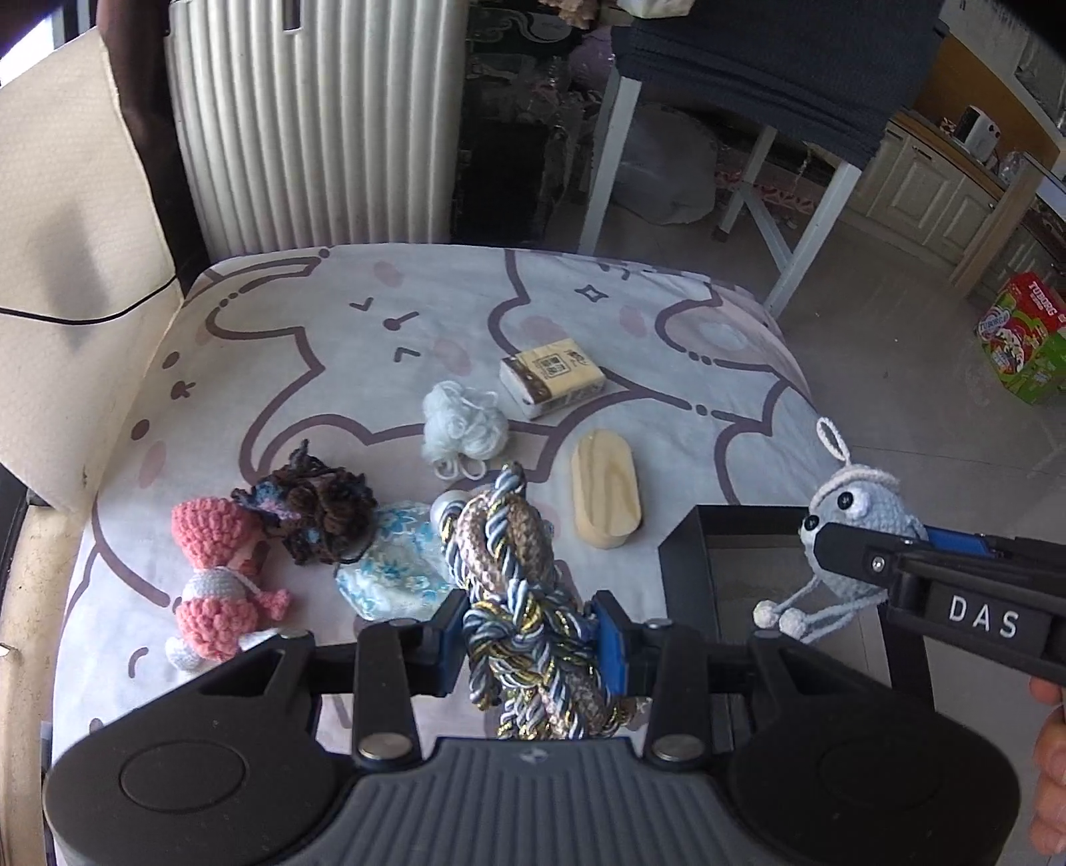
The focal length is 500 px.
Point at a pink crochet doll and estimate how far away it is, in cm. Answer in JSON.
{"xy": [213, 573], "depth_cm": 27.1}
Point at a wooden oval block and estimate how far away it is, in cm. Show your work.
Location: (605, 493)
Opposite edges: (571, 491), (638, 486)
Size in the image = √((638 − 571)² + (491 − 486)²) = 67 px
Actual size ≈ 5.1 cm
Distance = focal length × actual size ÷ size in the image = 500 × 5.1 ÷ 67 = 38.1 cm
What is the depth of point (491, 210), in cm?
74.5
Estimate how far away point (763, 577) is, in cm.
36.7
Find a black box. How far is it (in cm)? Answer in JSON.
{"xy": [745, 566], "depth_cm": 37.0}
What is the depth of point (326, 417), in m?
0.389
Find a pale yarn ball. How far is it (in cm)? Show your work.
Location: (460, 420)
Opposite edges: (464, 476), (465, 387)
Size in the image = √((465 − 464)² + (476 − 387)²) = 89 px
Actual size ≈ 6.8 cm
Distance = focal length × actual size ÷ size in the image = 500 × 6.8 ÷ 89 = 38.2 cm
